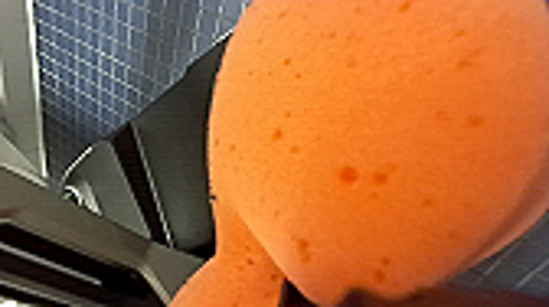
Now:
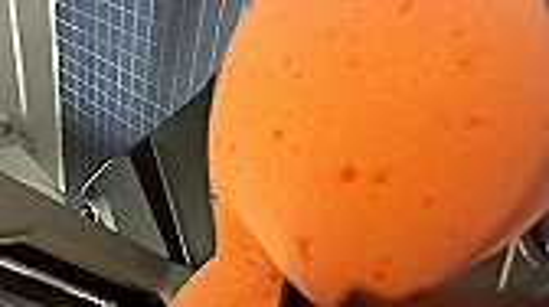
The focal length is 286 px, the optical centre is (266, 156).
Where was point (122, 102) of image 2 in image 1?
[102, 86]
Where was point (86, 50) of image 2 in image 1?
[66, 34]
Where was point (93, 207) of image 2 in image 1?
[76, 192]
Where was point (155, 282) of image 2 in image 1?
[136, 259]
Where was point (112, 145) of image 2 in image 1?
[93, 129]
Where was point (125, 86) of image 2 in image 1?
[105, 70]
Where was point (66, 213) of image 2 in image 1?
[50, 197]
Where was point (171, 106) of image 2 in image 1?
[154, 93]
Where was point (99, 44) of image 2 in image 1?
[79, 27]
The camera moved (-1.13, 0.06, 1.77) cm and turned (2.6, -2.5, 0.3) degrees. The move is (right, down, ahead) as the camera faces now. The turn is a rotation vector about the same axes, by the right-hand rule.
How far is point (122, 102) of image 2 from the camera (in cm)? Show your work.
Match in image 1: (102, 86)
Lens distortion: small
With the camera's turn undone = (102, 86) rotated by (-2.6, 2.5, -0.3) degrees = (119, 102)
Shift in x = 119 - 122 = -3 px, too small to triangulate
Estimated depth ≈ 85.3 cm
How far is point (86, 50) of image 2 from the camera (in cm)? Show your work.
Match in image 1: (66, 34)
Lens distortion: small
With the camera's turn undone = (66, 34) rotated by (-2.6, 2.5, -0.3) degrees = (87, 53)
Shift in y = 53 - 50 = 3 px, too small to triangulate
Estimated depth ≈ 86.4 cm
